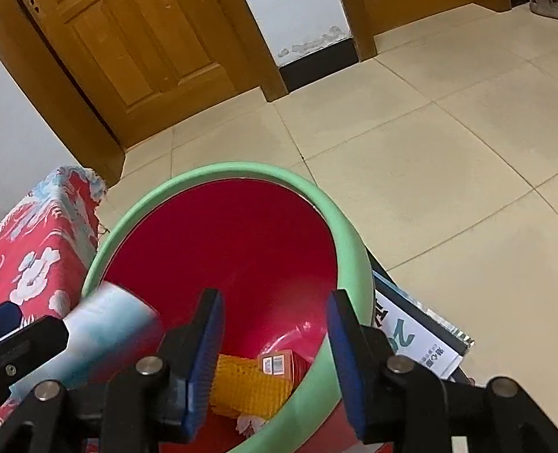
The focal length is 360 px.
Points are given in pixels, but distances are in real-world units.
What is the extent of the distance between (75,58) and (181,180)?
155.3 cm

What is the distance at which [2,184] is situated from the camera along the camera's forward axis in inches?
54.20

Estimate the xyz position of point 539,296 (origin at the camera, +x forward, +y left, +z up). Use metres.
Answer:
(0.572, -0.533, -0.152)

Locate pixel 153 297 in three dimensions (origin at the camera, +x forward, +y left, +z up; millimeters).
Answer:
(335, 126, -72)

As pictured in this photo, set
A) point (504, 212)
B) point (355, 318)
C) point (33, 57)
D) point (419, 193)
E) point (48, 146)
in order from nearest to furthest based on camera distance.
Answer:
point (355, 318)
point (504, 212)
point (419, 193)
point (33, 57)
point (48, 146)

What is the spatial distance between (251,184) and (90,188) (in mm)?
329

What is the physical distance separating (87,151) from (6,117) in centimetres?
44.1

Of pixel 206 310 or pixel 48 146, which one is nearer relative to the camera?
pixel 206 310

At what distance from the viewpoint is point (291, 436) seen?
138 mm

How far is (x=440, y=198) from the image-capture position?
0.828 m

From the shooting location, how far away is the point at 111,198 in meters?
1.483

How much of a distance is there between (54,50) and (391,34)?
5.404 feet

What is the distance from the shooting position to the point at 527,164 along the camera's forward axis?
770mm

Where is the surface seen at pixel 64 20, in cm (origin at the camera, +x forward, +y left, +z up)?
(119.3, 98.8, 92.9)

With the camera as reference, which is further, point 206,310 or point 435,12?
point 435,12

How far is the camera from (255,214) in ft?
1.002

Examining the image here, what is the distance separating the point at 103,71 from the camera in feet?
4.653

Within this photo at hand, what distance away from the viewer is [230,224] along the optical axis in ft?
1.058

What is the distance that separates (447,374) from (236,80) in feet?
5.119

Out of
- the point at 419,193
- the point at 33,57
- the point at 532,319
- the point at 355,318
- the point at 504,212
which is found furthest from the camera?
the point at 33,57

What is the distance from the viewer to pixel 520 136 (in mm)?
830

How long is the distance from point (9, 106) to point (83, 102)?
15.71 inches
